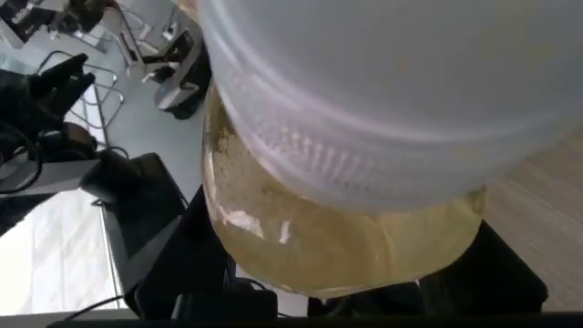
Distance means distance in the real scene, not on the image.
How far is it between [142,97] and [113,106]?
1.602ft

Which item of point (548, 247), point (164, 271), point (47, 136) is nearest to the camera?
point (164, 271)

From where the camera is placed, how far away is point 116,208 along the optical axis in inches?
20.04

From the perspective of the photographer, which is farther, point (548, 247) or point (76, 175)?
point (76, 175)

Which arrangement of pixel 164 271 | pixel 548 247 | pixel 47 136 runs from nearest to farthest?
pixel 164 271 → pixel 548 247 → pixel 47 136

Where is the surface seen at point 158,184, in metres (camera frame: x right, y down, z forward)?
(-0.233, 0.038, 0.528)

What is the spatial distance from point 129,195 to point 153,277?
1.657 feet

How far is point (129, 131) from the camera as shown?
2499mm

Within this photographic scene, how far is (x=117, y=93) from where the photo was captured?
9.566 feet

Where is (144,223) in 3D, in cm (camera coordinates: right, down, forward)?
(-23.5, 9.8, 47.7)

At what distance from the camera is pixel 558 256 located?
28.0 centimetres

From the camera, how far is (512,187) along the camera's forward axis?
0.32 m

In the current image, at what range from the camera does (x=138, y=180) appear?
526mm

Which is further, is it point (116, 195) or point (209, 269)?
point (116, 195)

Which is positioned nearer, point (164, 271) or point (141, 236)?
point (164, 271)

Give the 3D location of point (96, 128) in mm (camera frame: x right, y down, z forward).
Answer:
(-1841, -322, 2805)

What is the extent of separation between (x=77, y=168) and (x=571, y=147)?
2.092 ft

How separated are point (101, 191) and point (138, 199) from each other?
0.06 meters

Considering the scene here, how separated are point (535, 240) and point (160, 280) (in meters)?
0.36

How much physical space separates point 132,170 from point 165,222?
12.5 centimetres

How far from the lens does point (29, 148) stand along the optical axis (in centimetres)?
41.1

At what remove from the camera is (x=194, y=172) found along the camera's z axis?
5.948ft

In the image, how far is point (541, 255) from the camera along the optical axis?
287mm
